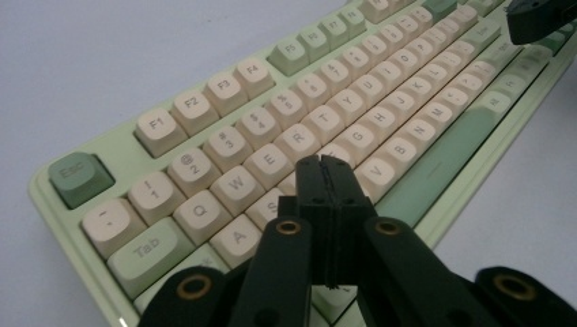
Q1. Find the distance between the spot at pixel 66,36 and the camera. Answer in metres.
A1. approx. 0.224m

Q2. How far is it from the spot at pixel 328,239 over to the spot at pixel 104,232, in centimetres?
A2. approx. 8.6cm

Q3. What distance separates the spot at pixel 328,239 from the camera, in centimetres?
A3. approx. 7.7cm

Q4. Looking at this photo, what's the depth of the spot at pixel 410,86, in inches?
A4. approx. 6.7in

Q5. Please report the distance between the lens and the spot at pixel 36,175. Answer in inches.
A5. approx. 5.0in

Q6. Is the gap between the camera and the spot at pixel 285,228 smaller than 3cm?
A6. no

